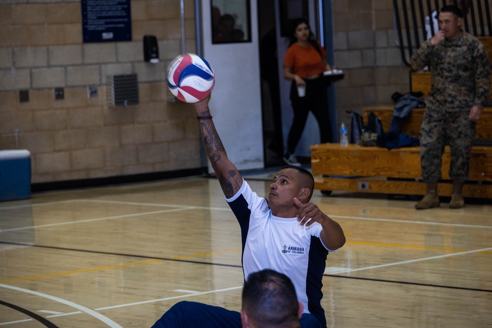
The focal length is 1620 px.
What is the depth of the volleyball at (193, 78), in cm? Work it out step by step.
Endpoints: (190, 53), (190, 103)
True size ≈ 23.7 cm
Size in pixels = 103 − 53 = 50 px
Distance = focal length × true size ÷ size in pixels = 1620 × 23.7 ÷ 50 = 767.9 cm
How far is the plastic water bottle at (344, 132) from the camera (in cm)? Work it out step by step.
Endpoints: (343, 122), (344, 146)
True size ≈ 28.0 cm
Size in pixels = √((344 − 343)² + (146 − 122)²) = 24 px
Distance = focal length × true size ÷ size in pixels = 1620 × 28.0 ÷ 24 = 1890.0 cm
